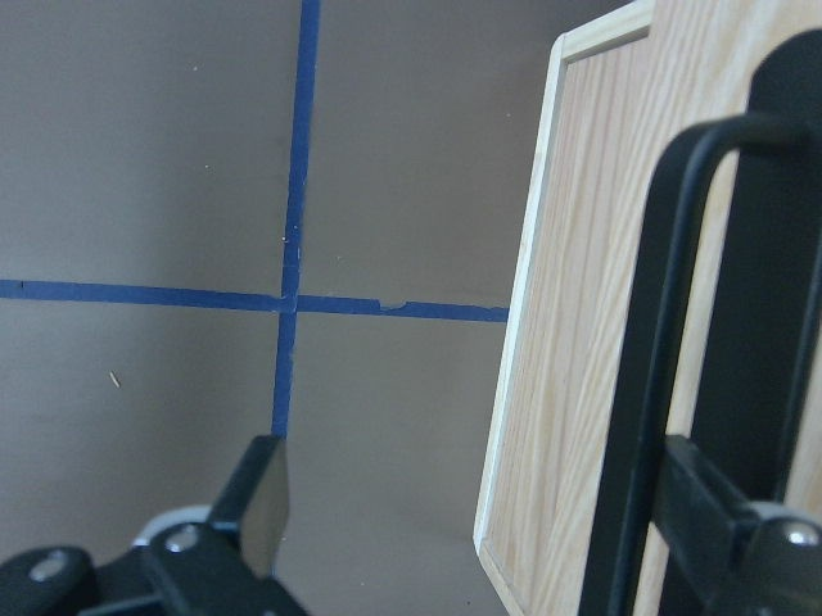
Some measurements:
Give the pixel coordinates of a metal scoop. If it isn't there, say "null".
null
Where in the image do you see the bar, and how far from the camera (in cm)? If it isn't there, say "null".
x=663, y=354, 13 centimeters
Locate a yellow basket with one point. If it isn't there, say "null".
null
